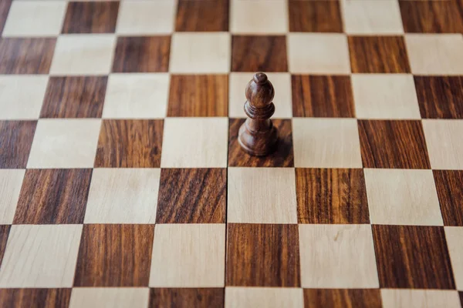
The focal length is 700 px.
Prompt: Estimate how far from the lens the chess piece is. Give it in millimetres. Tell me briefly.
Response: 451 mm, roughly.

